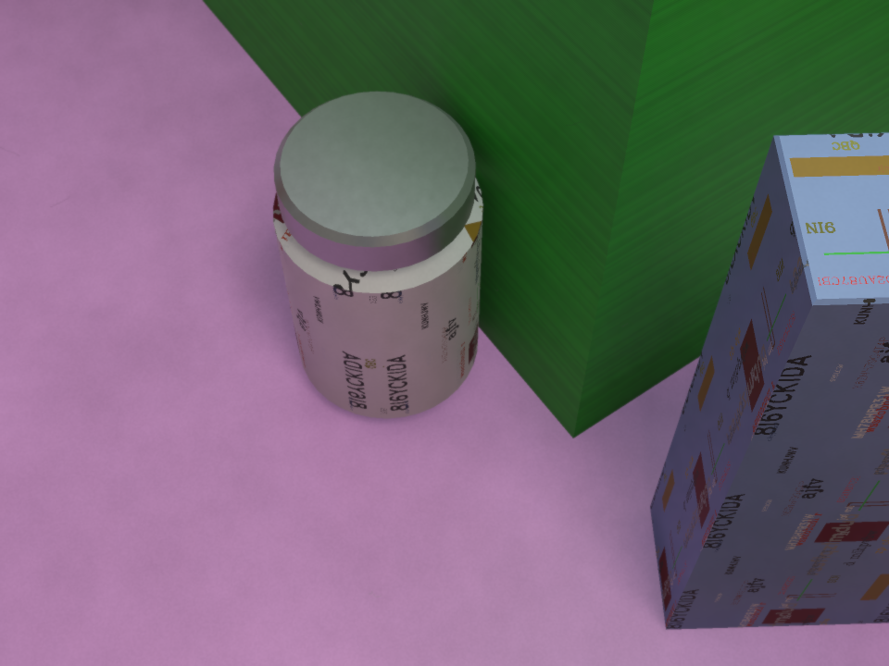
When the spot at pixel (803, 356) and the spot at pixel (830, 97) are compared by camera distance, the farther is the spot at pixel (830, 97).
Along the camera's viewing axis, the jar at (381, 251) is 0.324 meters out.
The photo places the spot at pixel (801, 120) at a depth of 0.325 meters.
A string stretched from the jar at (381, 251) to the spot at pixel (530, 220) would measure 0.046 meters.
The distance between the lens and the spot at pixel (530, 220) is 0.343 meters.
